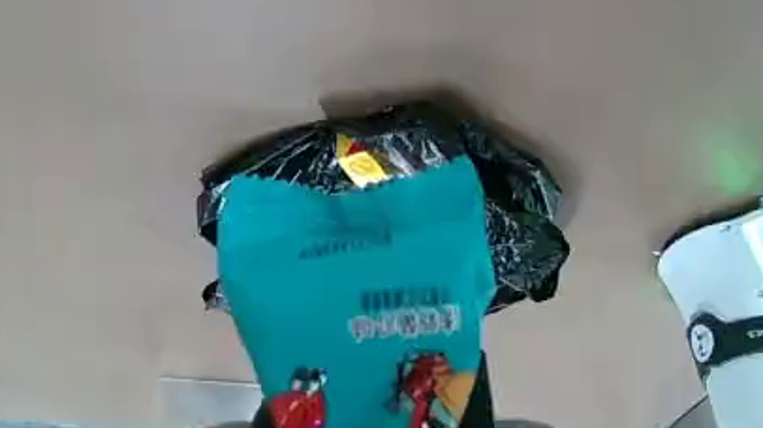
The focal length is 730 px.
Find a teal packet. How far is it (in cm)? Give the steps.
Location: (358, 288)
Edge pixels: (258, 379), (481, 360)
Apparent span = sqrt((481 - 258)^2 + (379 - 360)^2) = 224 px
Actual span: about 3.6 cm
Distance from the camera = focal length * actual span / apparent span = 730 * 3.6 / 224 = 11.7 cm
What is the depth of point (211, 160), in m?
0.686
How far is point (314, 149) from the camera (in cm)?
64.6
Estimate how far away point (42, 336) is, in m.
0.918
